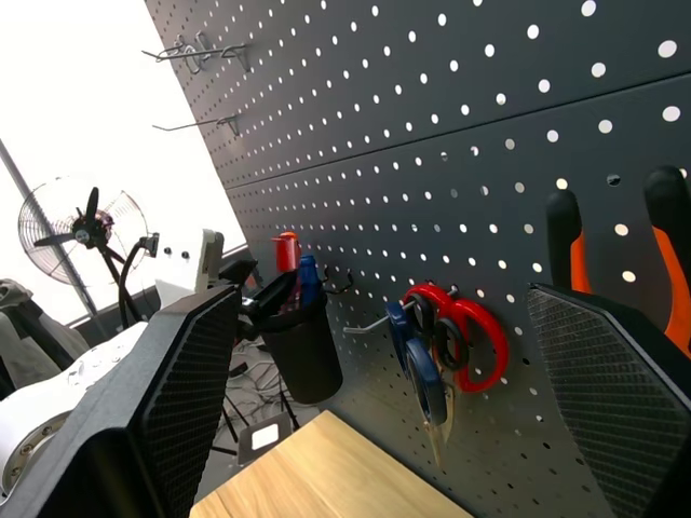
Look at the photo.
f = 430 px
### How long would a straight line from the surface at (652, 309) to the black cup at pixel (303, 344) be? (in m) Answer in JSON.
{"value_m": 0.289}

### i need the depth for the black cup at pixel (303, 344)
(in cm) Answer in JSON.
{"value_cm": 41.2}

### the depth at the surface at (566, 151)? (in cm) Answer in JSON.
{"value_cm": 19.2}

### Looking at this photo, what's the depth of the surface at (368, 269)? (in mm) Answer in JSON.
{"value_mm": 382}

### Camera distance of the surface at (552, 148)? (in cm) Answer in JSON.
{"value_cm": 19.7}

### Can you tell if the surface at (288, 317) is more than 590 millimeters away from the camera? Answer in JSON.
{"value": false}

